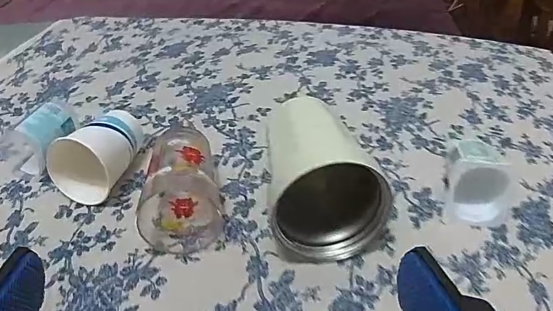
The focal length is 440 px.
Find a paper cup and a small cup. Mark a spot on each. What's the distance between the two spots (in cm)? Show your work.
Paper cup: pixel (96, 156), depth ≈ 36.6 cm
Small cup: pixel (478, 182), depth ≈ 31.5 cm
Offset in the image plane ≈ 31.9 cm
Depth offset = 36.6 - 31.5 = 5.1 cm
Distance = √(offset in the image plane² + depth offset²) = √(31.9² + 5.1²) = 32.3 cm
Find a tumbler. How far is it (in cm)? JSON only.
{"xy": [323, 182], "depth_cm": 34.4}
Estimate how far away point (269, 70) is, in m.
0.60
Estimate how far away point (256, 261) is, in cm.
32.7
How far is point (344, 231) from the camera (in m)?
0.33
